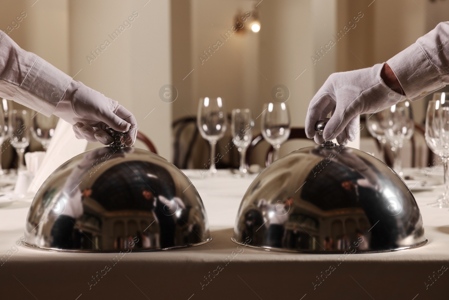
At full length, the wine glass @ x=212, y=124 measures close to 22.6 cm.
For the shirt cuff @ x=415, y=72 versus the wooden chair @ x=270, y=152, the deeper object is the wooden chair.
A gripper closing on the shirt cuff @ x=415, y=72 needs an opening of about 7.5 cm.
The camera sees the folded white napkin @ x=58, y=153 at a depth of 130.1 cm.
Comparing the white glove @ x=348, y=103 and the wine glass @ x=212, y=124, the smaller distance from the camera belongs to the white glove.
